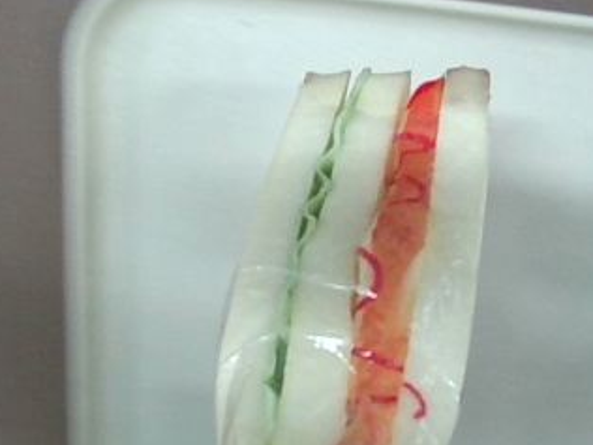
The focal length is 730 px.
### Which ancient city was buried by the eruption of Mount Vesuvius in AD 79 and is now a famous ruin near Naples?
Pompeii

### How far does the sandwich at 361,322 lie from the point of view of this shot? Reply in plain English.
It's 122 millimeters away.

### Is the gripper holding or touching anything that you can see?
No gripper fingers are visible in the photo, so I can't tell whether it is holding anything.

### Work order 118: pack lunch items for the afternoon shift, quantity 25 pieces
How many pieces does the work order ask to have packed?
The work order asks for 25 pieces.

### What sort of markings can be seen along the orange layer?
Thin, curly red squiggles

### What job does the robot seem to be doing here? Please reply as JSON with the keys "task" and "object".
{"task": "handling packaged food at a white tray", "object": "wrapped sandwich"}

